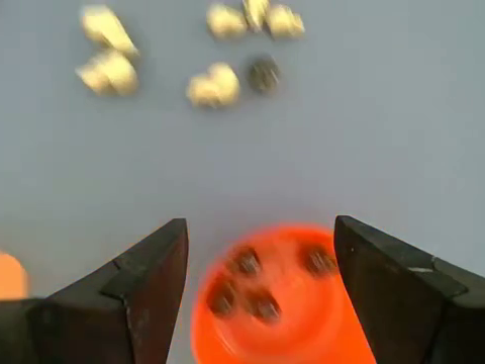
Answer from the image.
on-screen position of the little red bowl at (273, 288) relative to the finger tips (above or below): Below
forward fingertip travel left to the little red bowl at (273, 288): 9.3 cm
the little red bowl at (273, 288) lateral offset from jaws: Right: 2.0 cm
